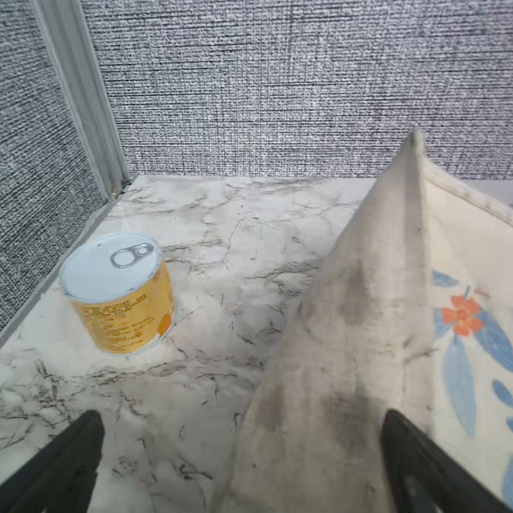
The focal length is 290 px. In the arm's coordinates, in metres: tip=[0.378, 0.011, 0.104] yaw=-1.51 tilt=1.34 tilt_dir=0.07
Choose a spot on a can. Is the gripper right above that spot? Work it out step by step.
Can: pixel (116, 285)
Where the gripper would land: (242, 503)
Offset right in the image ≈ -0.083 m
Offset up in the image ≈ 0.101 m
Image right, in the arm's axes = (cos(yaw), sin(yaw)) = (cos(-1.51), sin(-1.51)) = (0.061, -0.998)
Image up, in the arm's axes = (-sin(yaw), cos(yaw)) = (0.998, 0.061)
Move = offset right · image right + offset up · image up = -0.083 · (0.061, -0.998) + 0.101 · (0.998, 0.061) = (0.096, 0.089) m
Target = tip + move = (0.378, 0.011) + (0.096, 0.089) = (0.474, 0.100) m
Length of the move = √(0.096² + 0.089²) = 0.131 m
Lined up (within 0.02 m)? 0.131 ≥ 0.02, so no
